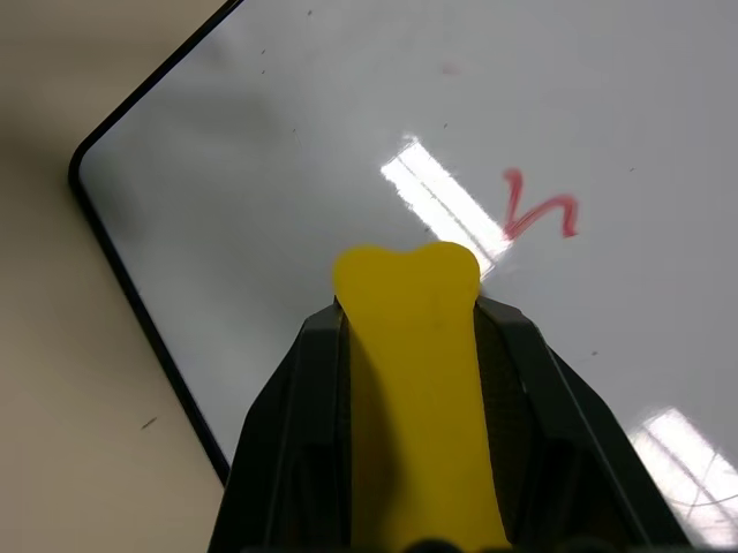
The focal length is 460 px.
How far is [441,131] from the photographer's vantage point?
0.461ft

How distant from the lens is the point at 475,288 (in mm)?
96

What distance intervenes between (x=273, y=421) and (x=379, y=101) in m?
0.114

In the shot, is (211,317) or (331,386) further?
(211,317)

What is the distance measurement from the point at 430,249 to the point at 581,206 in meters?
0.053

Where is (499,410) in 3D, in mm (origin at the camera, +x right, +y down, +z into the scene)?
(23, 23, 76)

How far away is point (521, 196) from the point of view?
128mm

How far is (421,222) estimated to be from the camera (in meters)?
0.134

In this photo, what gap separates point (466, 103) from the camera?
0.141 m

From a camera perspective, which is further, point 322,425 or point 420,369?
point 420,369

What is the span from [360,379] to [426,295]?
0.022 m

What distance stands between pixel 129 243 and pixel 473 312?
0.416 feet

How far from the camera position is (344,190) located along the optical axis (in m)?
0.143

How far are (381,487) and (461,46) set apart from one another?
0.437ft

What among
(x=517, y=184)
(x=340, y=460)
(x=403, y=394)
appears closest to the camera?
(x=340, y=460)

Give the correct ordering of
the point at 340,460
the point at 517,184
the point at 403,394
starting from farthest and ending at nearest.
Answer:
1. the point at 517,184
2. the point at 403,394
3. the point at 340,460

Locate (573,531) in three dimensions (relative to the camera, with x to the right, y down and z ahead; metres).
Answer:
(0.030, 0.036, 0.063)

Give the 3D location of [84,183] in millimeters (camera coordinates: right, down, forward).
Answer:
(-103, -34, 167)

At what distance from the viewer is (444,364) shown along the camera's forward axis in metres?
0.089

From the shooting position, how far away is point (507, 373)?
0.237 ft

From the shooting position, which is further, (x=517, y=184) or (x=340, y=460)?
(x=517, y=184)

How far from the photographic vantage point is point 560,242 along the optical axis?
12.2 cm
